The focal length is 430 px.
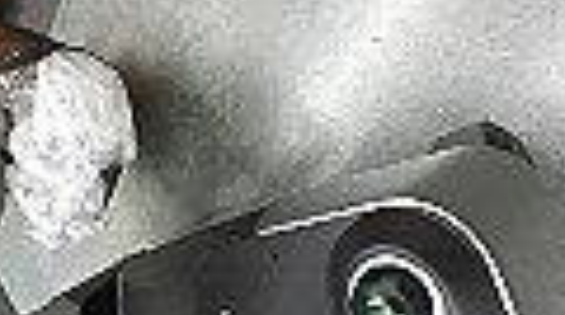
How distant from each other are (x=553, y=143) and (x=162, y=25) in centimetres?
62.1

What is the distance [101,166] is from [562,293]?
533 millimetres

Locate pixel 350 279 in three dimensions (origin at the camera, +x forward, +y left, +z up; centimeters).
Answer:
(24.6, -3.9, -7.0)

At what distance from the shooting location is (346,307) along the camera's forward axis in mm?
252

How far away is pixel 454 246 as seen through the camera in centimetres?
21.4

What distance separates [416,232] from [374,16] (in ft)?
1.192

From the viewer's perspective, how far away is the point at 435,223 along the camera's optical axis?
0.221 meters

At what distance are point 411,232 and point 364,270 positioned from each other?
1.32 inches

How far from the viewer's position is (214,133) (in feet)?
2.274

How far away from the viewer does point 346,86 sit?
547 mm

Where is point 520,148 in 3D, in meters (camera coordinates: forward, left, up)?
(0.381, -0.218, 0.009)

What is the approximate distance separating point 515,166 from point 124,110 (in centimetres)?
48.0

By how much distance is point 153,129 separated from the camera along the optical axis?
78.6cm

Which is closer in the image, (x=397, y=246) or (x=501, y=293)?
(x=501, y=293)

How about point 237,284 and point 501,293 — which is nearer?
point 501,293

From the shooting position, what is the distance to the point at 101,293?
1.584 feet

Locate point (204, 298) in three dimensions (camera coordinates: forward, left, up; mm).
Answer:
(338, 60, -109)

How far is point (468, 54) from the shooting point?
1.489ft

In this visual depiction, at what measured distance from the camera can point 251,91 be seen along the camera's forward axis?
2.098 feet

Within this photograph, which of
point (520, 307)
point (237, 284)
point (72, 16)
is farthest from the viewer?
point (72, 16)

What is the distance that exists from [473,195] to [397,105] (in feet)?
0.940

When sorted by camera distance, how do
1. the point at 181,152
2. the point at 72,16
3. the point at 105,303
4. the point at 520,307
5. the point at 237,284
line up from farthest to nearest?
the point at 72,16 > the point at 181,152 > the point at 105,303 > the point at 237,284 > the point at 520,307

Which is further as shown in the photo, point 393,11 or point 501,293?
point 393,11
